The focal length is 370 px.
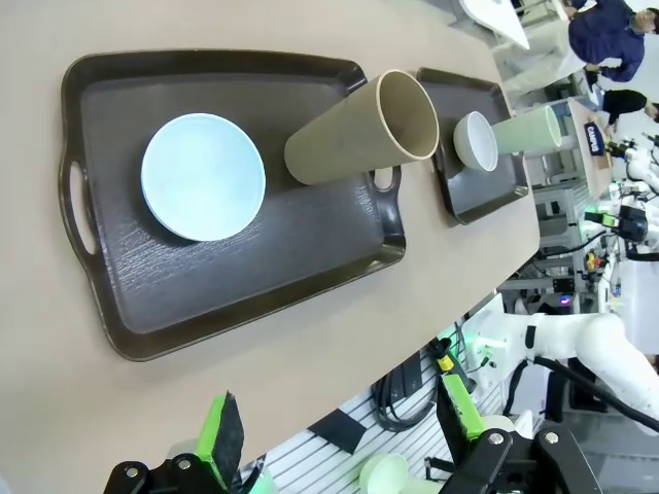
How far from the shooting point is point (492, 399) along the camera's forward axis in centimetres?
104.5

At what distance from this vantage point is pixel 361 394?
72.0cm

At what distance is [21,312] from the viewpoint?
0.801ft

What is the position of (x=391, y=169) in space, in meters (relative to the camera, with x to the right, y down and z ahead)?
(0.109, -0.139, 0.591)

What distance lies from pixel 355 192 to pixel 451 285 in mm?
322

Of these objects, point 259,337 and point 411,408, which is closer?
point 259,337

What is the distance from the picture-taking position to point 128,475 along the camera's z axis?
82 millimetres

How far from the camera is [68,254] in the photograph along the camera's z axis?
27.8 cm

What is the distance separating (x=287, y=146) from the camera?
0.434m

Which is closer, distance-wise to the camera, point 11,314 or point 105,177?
point 11,314

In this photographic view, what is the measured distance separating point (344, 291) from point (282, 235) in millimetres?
128

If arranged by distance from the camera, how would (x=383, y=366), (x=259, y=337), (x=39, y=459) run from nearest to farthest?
(x=39, y=459), (x=259, y=337), (x=383, y=366)

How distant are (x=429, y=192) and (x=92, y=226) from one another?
56.6 cm

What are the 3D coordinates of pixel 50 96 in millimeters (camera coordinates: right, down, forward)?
(-257, -149, 261)

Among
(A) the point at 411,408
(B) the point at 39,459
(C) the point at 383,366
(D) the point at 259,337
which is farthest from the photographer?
(A) the point at 411,408

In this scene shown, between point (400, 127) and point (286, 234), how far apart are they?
181 millimetres

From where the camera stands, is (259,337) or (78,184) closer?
(78,184)

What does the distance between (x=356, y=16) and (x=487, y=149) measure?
37.0cm

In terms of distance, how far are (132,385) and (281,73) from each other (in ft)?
1.322

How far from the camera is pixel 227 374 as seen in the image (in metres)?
0.384

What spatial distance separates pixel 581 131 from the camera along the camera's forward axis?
169.4 cm

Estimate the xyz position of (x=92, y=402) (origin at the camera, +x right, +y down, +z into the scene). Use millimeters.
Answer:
(-217, 138, 282)

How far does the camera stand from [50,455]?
244 millimetres
